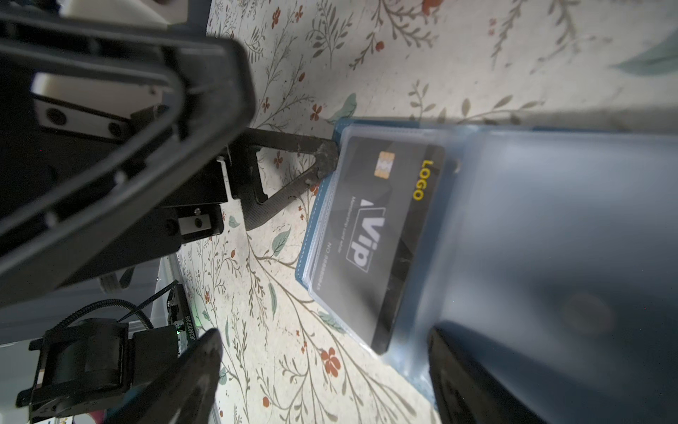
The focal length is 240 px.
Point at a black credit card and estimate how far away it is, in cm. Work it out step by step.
Position in the image: (389, 174)
Edge pixels: (343, 320), (397, 141)
Apparent size = sqrt((397 - 343)^2 + (320 - 141)^2) = 187 px
True size ≈ 8.7 cm
Distance from the camera = focal length * true size / apparent size = 240 * 8.7 / 187 = 11.2 cm
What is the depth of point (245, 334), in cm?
22.6
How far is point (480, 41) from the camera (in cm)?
9.6
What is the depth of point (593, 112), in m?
0.072
